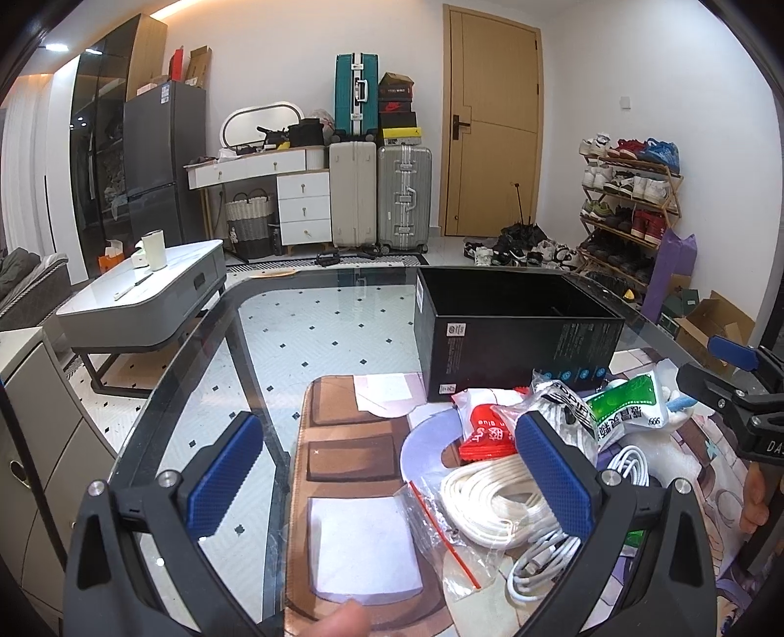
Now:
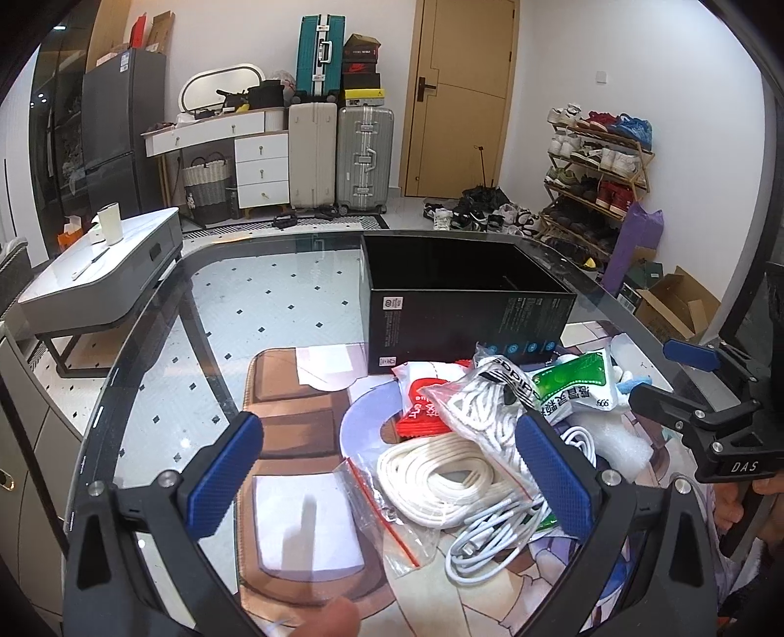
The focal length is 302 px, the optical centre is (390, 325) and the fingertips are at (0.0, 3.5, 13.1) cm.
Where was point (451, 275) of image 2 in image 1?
[503, 306]
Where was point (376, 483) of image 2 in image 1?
[439, 506]
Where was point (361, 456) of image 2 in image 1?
[424, 479]
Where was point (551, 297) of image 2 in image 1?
[602, 322]
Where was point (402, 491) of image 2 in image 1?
[466, 512]
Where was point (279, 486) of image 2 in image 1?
[335, 509]
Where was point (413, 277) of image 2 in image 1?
[471, 304]
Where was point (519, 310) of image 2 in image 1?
[573, 336]
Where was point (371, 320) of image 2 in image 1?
[433, 347]
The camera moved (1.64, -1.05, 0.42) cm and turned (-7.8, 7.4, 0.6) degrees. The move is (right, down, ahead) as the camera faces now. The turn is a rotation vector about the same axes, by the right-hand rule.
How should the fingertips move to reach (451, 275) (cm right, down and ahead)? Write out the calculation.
In image 1: (503, 306)
Lens distortion: too large to triangulate
Depth by eye ≈ 33.0 cm
Right of the camera ≈ 6.8 cm
Down from the camera ≈ -5.7 cm
Offset = (right, down, depth) - fingertips = (6.8, -5.7, 33.0) - (0.0, 3.5, 13.1) = (6.8, -9.2, 19.9) cm
Is that point where the fingertips would close? no
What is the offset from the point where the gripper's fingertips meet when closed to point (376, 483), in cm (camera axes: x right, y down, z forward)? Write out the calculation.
In image 1: (439, 506)
Lens distortion: too large to triangulate
Depth by eye ≈ 15.1 cm
Right of the camera ≈ -0.8 cm
Down from the camera ≈ 8.8 cm
Offset = (right, down, depth) - fingertips = (-0.8, 8.8, 15.1) - (0.0, 3.5, 13.1) = (-0.8, 5.3, 2.0) cm
Is that point where the fingertips would close? no
